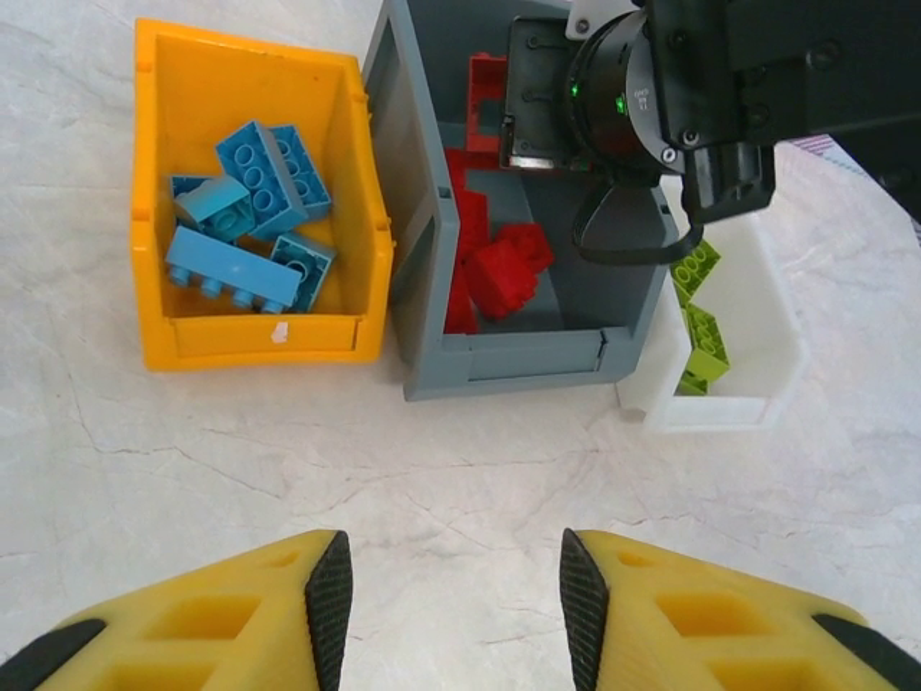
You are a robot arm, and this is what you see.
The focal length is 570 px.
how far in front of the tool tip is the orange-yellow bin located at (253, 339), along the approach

19.4 cm

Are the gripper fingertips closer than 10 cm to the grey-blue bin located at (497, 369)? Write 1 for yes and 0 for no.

0

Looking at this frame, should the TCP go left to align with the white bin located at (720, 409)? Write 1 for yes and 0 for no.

0

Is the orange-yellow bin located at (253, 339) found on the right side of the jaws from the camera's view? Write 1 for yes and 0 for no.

0

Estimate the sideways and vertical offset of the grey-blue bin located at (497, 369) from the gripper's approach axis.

2.6 cm right, 8.3 cm down

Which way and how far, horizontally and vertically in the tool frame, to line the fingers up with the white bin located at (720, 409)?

18.4 cm right, 13.6 cm down

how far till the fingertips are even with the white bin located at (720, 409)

26.0 cm

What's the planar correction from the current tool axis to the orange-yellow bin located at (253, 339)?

10.2 cm left, 5.0 cm down

